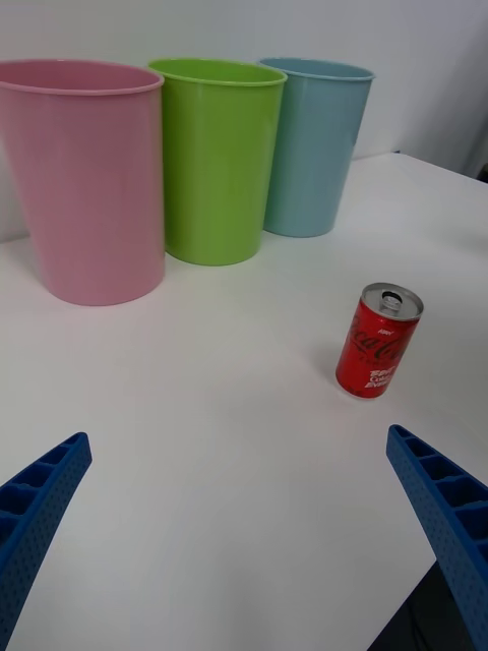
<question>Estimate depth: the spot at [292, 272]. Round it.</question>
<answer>Roughly 56 centimeters</answer>
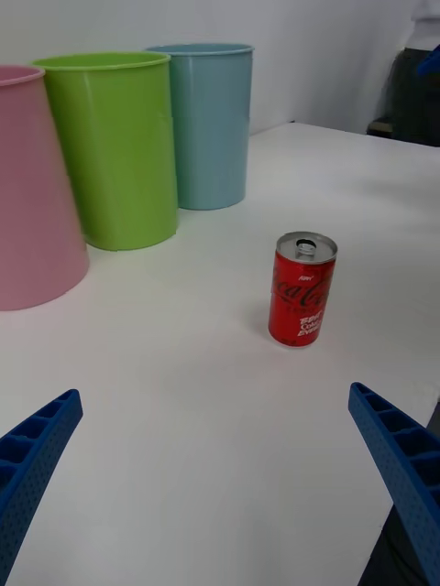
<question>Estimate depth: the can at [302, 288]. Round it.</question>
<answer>Roughly 31 centimeters</answer>
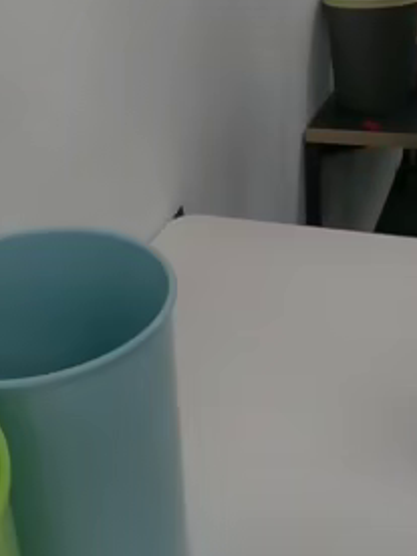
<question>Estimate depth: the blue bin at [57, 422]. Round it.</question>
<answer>Roughly 39 centimeters</answer>
